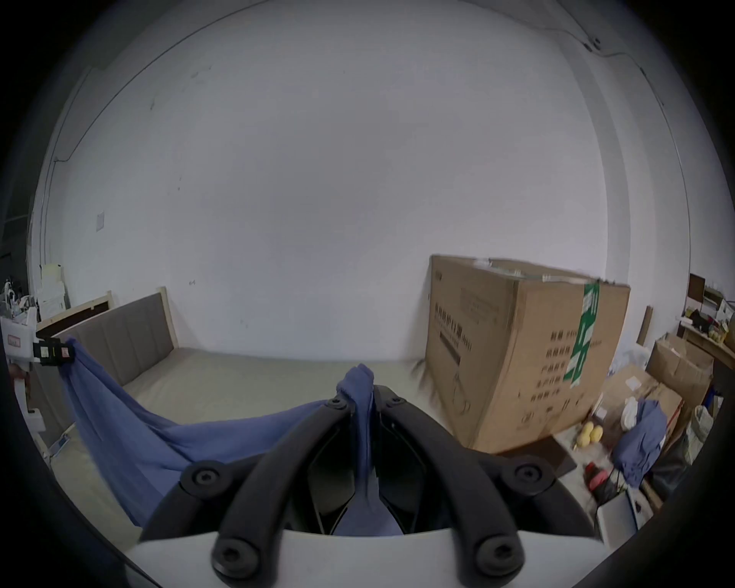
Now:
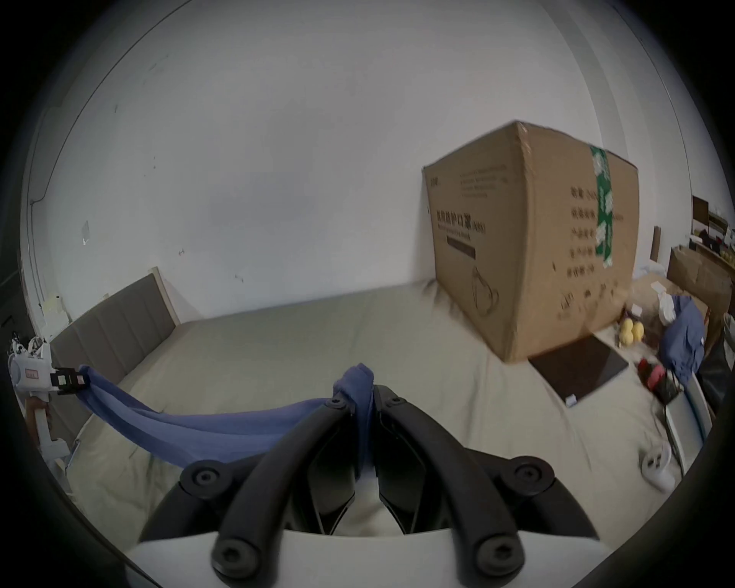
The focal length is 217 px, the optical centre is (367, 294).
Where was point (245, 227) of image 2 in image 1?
[257, 278]
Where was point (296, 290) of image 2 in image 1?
[296, 346]
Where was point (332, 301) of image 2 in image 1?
[328, 364]
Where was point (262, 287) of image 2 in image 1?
[264, 336]
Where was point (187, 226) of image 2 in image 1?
[200, 259]
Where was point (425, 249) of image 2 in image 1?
[420, 329]
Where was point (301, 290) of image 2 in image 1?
[300, 347]
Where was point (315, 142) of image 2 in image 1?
[336, 213]
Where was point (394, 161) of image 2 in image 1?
[405, 246]
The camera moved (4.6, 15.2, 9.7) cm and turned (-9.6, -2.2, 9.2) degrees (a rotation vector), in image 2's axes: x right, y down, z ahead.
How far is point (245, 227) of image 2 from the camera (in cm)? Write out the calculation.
Match in image 1: (257, 278)
Lens distortion: too large to triangulate
Depth by eye ≈ 85.7 cm
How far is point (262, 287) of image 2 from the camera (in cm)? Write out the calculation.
Match in image 1: (264, 336)
Lens distortion: too large to triangulate
Depth by eye ≈ 97.1 cm
